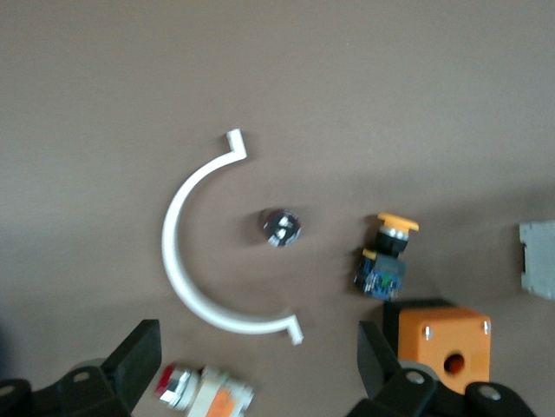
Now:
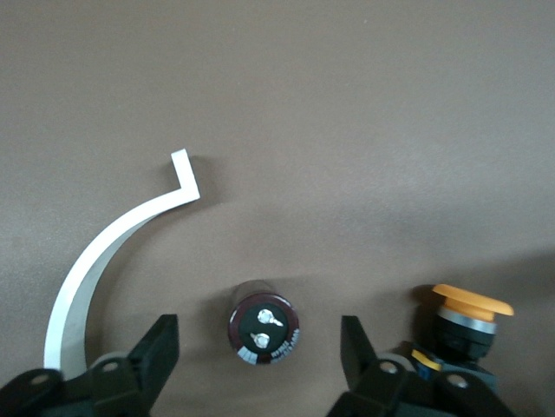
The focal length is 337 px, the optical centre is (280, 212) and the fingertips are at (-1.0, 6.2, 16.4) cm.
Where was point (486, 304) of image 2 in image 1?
[405, 223]
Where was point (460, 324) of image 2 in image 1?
[389, 235]
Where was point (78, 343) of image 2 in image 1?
[176, 234]
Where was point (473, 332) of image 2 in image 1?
[396, 239]
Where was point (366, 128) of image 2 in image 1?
[344, 115]
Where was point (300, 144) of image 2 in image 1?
[303, 125]
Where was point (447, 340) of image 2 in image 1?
[381, 244]
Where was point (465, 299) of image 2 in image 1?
[394, 221]
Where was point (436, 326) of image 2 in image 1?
[377, 237]
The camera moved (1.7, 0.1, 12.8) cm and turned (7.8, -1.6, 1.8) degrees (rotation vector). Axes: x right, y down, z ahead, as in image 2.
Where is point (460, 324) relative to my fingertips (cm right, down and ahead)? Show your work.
Match in image 1: (389, 235)
Lens distortion: small
Without the rotation = (389, 235) rotated by (-7.8, 1.6, -1.8) degrees = (403, 279)
Shift in x = 403 - 460 = -57 px
Pixels from centre = 403 - 280 = 123 px
Depth = (focal length × move right - pixels from centre × move ahead) / shift = (337 × 1.7 - 123 × 12.8) / (-57) = (572.9 - 1574.4) / (-57) = -1001.5 / (-57) = 17.6 cm
Right of the camera ≈ 9.6 cm
Down from the camera ≈ 5.9 cm
From the fingertips = (right, down, depth) - fingertips = (9.6, 5.9, 17.6) - (-1.0, 6.2, 16.4) = (10.6, -0.3, 1.2) cm
Between the fingers? no
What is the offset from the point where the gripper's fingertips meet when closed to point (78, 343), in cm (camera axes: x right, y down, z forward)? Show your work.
Match in image 1: (176, 234)
Lens distortion: small
Without the rotation = (176, 234) rotated by (-7.8, 1.6, -1.8) degrees = (186, 284)
Shift in x = 186 - 78 = 108 px
Pixels from centre = 186 - 280 = -94 px
Depth = (focal length × move right - pixels from centre × move ahead) / shift = (337 × 1.7 - (-94) × 12.8) / 108 = (572.9 - (-1203.2)) / 108 = 1776.1 / 108 = 16.4 cm
Right of the camera = (x - centre x) × depth / focal length = (78 - 280) × 16.4 / 337 = -9.8 cm
Down from the camera = (y - centre y) × depth / focal length = (343 - 212) × 16.4 / 337 = 6.4 cm
From the fingertips = (right, down, depth) - fingertips = (-9.8, 6.4, 16.4) - (-1.0, 6.2, 16.4) = (-8.8, 0.2, 0.0) cm
Between the fingers? no
